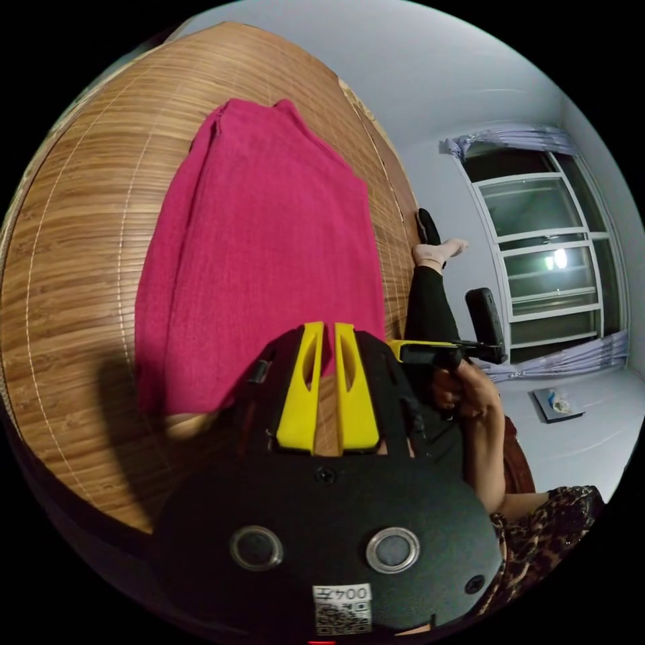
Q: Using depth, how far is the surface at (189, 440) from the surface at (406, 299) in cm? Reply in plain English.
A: That's roughly 56.5 cm.
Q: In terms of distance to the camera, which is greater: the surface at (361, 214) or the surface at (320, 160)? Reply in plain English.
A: the surface at (361, 214)
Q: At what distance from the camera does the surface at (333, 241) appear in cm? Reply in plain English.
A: The camera is 23.2 cm from the surface at (333, 241).
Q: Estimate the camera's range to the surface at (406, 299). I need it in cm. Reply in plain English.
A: It's roughly 52.3 cm from the lens.
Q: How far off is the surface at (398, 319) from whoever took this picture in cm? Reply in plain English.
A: 45.1 cm, roughly.
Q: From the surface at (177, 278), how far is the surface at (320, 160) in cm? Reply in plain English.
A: I'd say 26.6 cm.
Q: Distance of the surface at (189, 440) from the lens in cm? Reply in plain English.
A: It's roughly 9.9 cm from the lens.
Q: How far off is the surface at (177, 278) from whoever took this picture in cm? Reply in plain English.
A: Looks like 9.8 cm.
